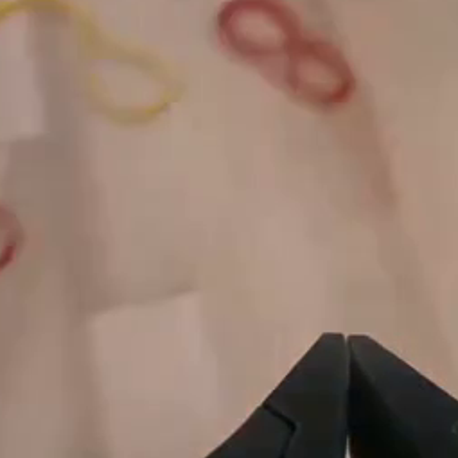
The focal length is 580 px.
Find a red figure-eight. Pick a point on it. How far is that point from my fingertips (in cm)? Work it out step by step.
Where the fingertips would meet: pixel (354, 356), depth: about 10.9 cm
Red figure-eight: pixel (288, 45), depth: about 27.4 cm
Ahead = object depth - fingertip depth = 27.4 - 10.9 = 16.5 cm
Right of the fingertips: about -1.5 cm
Down from the fingertips: about -11.8 cm
Distance = sqrt(ahead^2 + right^2 + down^2) = sqrt(16.5^2 + (-1.5)^2 + (-11.8)^2) = 20.3 cm
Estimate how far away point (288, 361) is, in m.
0.22
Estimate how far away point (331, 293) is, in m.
0.23
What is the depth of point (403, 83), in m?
0.28
